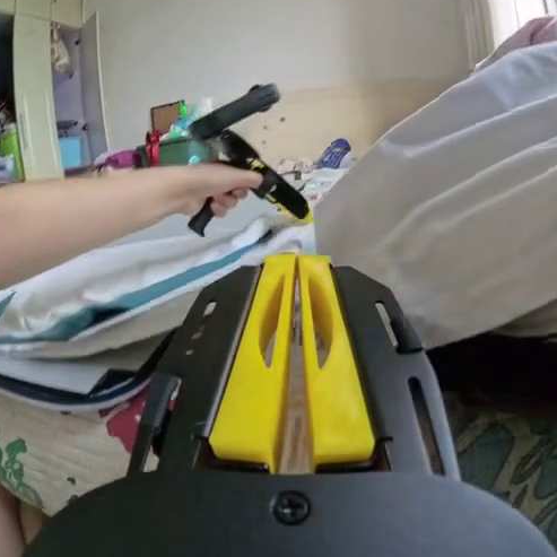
How far does pixel [310, 105] lie from the point of view of this shot in cm? Just the number.

266

Need depth of pixel [345, 70] from the camera. In cm, please. Just the number.

248

What distance is pixel [412, 90] from the camera at in cm? Just the number.

243

Checking: how far is pixel [215, 34] from my camera right now in cm? Just the number.

259

what is distance of pixel [295, 35] to the camera
In cm, please. Just the number.

245

Please tell me the depth of pixel [296, 15] as seen from the camera. In cm, please. Just the number.

236

